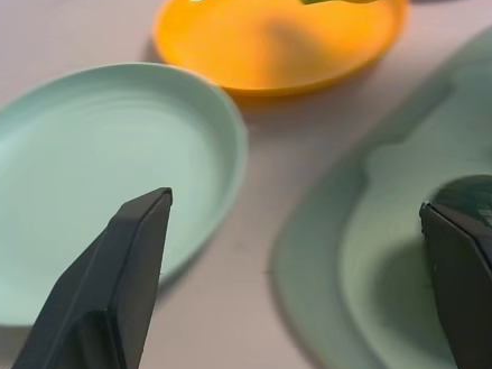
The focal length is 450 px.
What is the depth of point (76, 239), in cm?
26.5
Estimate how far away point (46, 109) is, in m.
0.319
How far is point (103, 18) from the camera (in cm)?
43.7
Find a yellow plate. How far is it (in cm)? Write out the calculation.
Pixel: (260, 24)
Endpoints: (152, 42), (408, 6)
Apparent size = √((408 − 152)² + (42 − 6)²) = 259 px
Real size ≈ 20.0 cm
Distance from the camera = focal length × real size ÷ apparent size = 450 × 20.0 ÷ 259 = 34.7 cm
